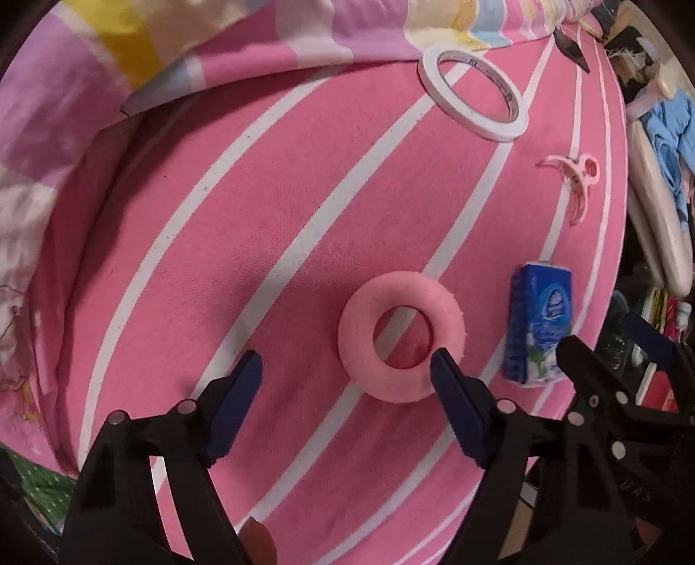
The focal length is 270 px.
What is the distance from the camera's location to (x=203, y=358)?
4.76 inches

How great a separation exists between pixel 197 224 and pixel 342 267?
82 millimetres

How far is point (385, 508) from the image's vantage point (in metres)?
0.12

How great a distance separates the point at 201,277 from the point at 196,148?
0.08m

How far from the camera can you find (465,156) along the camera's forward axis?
15.1cm

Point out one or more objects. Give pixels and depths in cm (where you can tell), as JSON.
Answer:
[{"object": "white tape roll", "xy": [473, 93], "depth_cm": 15.9}, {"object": "pink striped bed", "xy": [269, 226], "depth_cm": 13.1}, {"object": "pink clothes clip", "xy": [573, 183]}, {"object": "blue Vinda tissue pack", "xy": [541, 324], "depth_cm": 12.8}, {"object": "pink foam ring", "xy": [400, 337]}]

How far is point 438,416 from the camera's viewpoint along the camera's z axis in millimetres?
133

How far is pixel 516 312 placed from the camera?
13.6 centimetres

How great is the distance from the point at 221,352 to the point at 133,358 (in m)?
0.06

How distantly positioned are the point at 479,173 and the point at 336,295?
123 millimetres

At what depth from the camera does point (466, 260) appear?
0.14 metres

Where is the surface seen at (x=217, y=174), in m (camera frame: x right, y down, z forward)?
(-0.072, -0.060, 0.129)

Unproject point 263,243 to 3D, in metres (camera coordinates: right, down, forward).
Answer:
(-0.042, -0.020, 0.130)

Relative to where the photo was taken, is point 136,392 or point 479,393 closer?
point 479,393

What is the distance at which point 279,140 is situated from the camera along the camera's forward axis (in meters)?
0.14

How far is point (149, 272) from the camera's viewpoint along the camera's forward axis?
0.12 m

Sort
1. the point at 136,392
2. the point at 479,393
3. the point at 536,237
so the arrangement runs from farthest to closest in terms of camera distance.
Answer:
the point at 536,237 → the point at 136,392 → the point at 479,393

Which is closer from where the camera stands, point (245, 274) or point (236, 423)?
point (236, 423)
